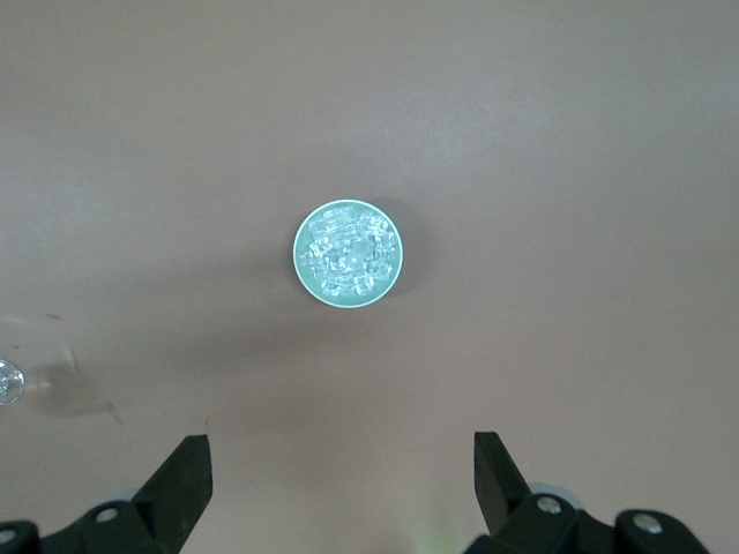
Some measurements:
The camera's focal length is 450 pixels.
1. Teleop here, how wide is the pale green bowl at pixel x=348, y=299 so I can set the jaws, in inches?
5.3 inches.
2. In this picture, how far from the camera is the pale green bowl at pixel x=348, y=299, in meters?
0.573 meters.
